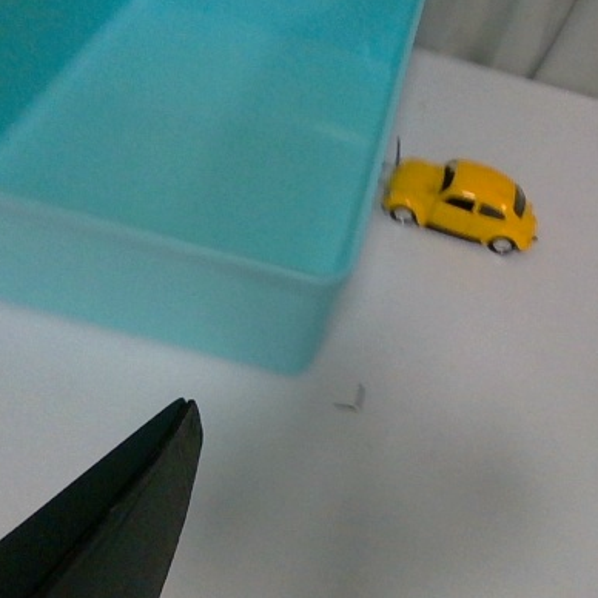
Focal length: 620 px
The yellow beetle toy located at (x=460, y=204) is at a depth of 397 millimetres.
With respect to the gripper tips, the lateral displacement of the yellow beetle toy located at (x=460, y=204) is 41 millimetres right.
